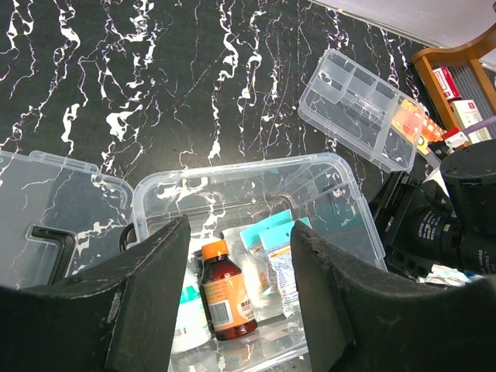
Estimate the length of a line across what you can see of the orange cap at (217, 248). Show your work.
Physical size ≈ 2.7 cm
Opposite edges: (202, 252), (226, 246)
Size in pixels = √((226 - 202)² + (252 - 246)²) = 25 px
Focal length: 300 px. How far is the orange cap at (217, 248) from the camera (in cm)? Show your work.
Depth = focal length · physical size / size in pixels = 300 · 2.7 / 25 = 32.4 cm
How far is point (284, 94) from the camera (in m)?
0.475
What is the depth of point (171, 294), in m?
0.114
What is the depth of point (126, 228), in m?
0.317
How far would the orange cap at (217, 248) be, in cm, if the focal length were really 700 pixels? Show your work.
Depth = focal length · physical size / size in pixels = 700 · 2.7 / 25 = 75.6 cm
